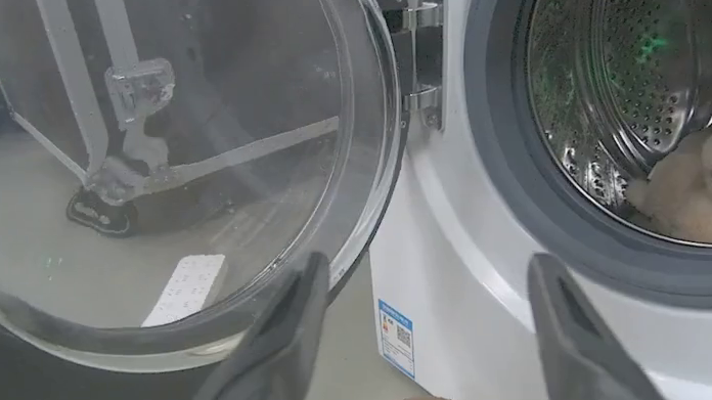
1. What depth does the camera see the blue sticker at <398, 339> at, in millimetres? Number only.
680
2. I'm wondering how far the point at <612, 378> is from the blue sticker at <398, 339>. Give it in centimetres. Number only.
63.3
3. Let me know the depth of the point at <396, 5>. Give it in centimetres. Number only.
43.3
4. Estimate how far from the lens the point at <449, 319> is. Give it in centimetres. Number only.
57.1
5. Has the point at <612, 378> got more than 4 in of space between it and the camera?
no
